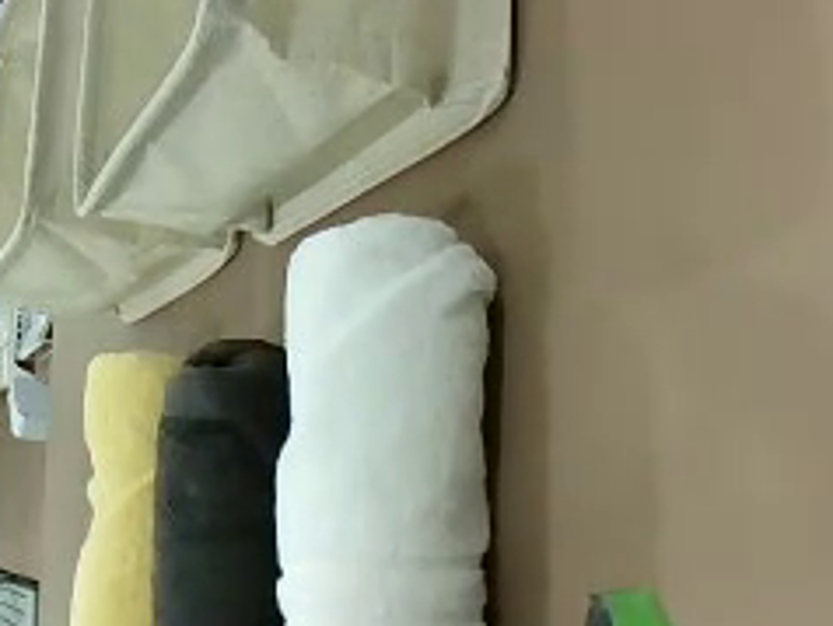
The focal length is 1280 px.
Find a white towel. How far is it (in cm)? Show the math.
Position in the image: (383, 484)
Opposite edges: (275, 493), (488, 506)
Size in the image = √((488 - 275)² + (506 - 493)²) = 213 px
Actual size ≈ 8.0 cm
Depth = focal length · actual size / size in the image = 1280 · 8.0 / 213 = 48.1 cm
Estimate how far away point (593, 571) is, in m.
0.417
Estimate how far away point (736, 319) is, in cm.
36.5
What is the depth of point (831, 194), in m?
0.332
